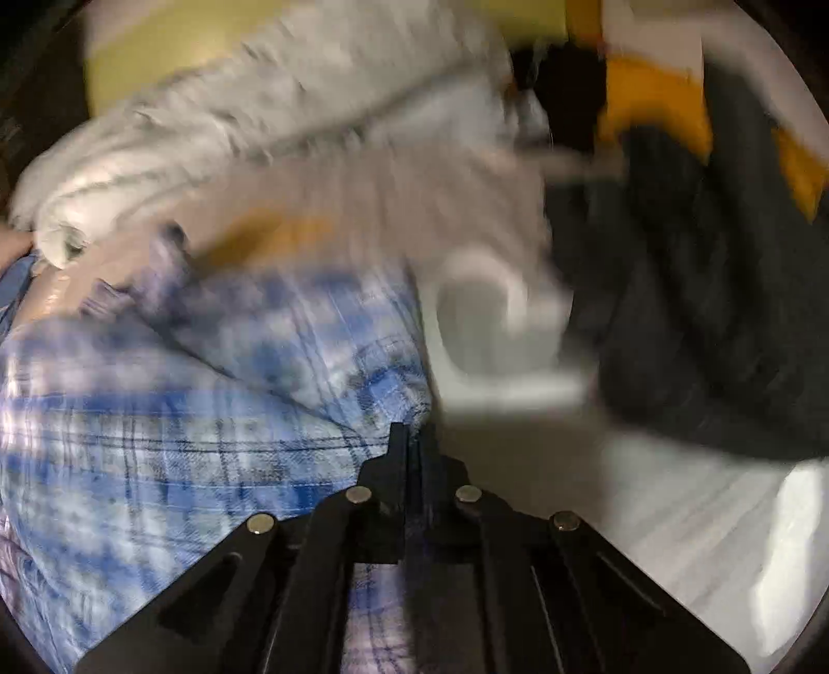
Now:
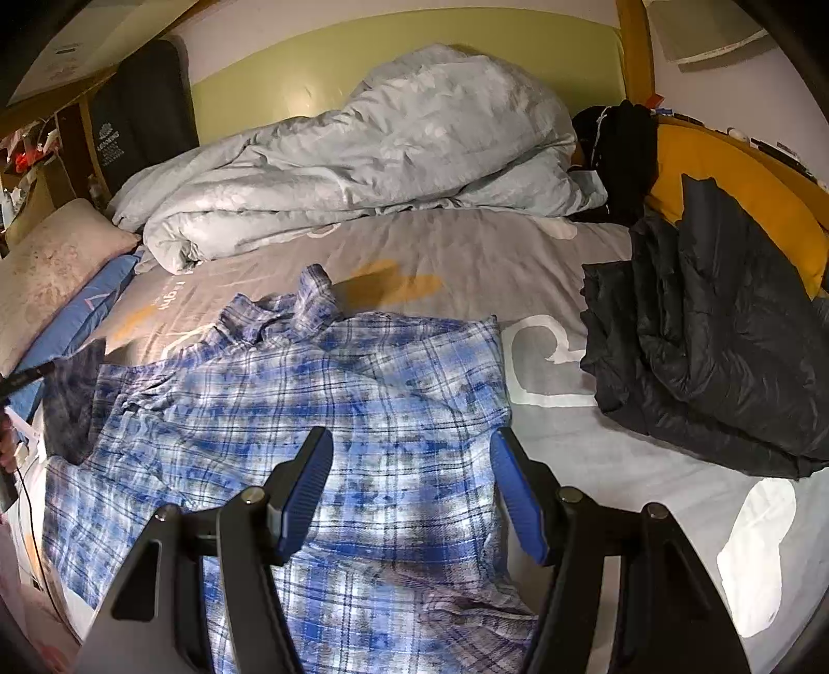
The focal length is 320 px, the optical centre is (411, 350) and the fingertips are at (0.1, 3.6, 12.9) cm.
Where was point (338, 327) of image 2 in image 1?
[188, 301]
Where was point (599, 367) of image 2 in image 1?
[607, 336]
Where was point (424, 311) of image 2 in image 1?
[304, 263]
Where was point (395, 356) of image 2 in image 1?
[250, 337]
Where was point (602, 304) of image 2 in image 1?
[590, 228]
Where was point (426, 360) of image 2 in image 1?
[294, 338]
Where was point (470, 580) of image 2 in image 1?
out of view
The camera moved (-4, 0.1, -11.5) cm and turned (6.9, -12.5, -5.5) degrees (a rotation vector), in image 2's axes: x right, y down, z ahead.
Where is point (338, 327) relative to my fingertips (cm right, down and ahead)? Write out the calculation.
Match in image 1: (188, 301)
Lens distortion: too large to triangulate
Estimated depth ~ 35.1 cm
Right of the camera ~ -8.2 cm
Down from the camera ~ -2.6 cm
From the fingertips = (right, down, depth) - fingertips = (-8.2, -2.6, 35.1) - (0.1, 3.6, 12.9) = (-8.3, -6.2, 22.2) cm
Is that point where the fingertips would close? no
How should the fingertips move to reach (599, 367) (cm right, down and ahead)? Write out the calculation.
Match in image 1: (607, 336)
Lens distortion: large, but it mostly cancels out here
With the camera's turn undone = (607, 336) rotated by (-6.9, 12.5, 5.5) degrees = (720, 402)
Shift in x = 720 - 599 = 121 px
Pixels from centre = 720 - 411 = 309 px
Depth = (focal length * move right - pixels from centre * move ahead) / shift = (320 * (-4) - 309 * (-11.5)) / 121 = (-1280 - (-3553.5)) / 121 = 2273.5 / 121 = 18.8 cm
Right of the camera ~ 12.6 cm
Down from the camera ~ 1.1 cm
From the fingertips = (right, down, depth) - fingertips = (12.6, 1.1, 18.8) - (0.1, 3.6, 12.9) = (12.5, -2.5, 5.9) cm
Is that point where the fingertips would close? no
